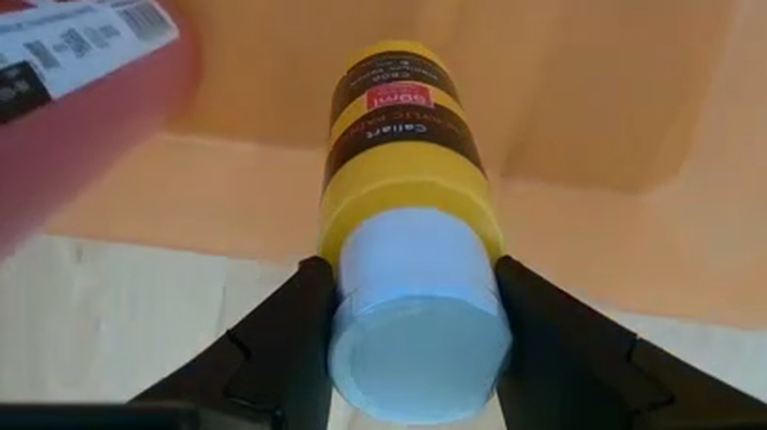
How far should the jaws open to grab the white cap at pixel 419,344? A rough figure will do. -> Approximately 24 mm.
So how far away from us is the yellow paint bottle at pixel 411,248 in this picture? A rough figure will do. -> Approximately 93 mm.
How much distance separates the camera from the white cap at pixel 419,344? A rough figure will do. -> Approximately 87 mm.
